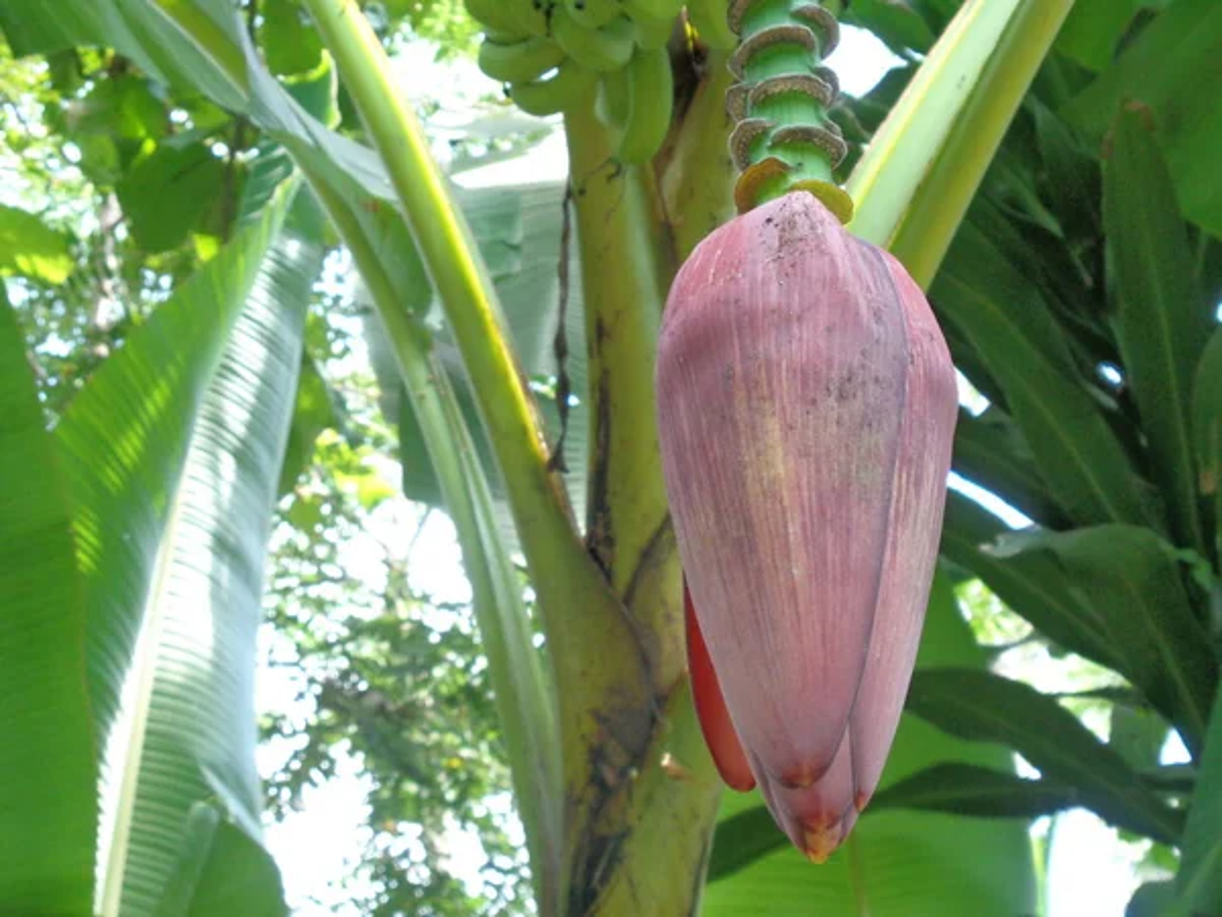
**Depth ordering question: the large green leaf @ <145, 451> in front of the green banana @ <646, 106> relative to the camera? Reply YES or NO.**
NO

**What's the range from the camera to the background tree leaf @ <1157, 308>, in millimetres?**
Somewhere near 1713 millimetres.

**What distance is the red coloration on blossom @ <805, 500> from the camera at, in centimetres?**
About 93.5 centimetres.

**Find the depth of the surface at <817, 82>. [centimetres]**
The camera is 103.9 centimetres from the surface at <817, 82>.

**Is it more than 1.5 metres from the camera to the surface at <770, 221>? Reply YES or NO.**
NO

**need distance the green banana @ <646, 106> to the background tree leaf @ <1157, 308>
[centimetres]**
Around 53.1 centimetres, point to point.

